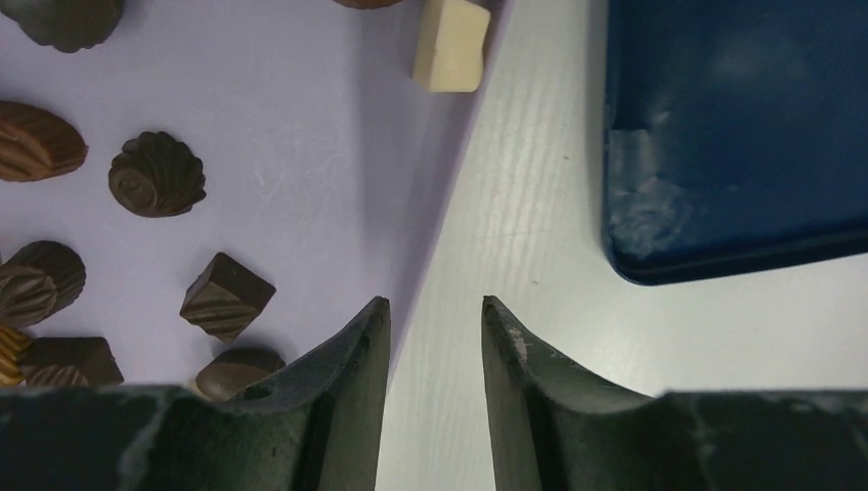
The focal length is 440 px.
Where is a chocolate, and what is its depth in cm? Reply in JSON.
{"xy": [155, 174], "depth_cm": 14.8}
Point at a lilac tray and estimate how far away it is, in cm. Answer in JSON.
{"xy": [269, 79], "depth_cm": 14.7}
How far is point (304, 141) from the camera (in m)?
0.157
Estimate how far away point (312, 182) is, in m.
0.165
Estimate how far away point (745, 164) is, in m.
0.177
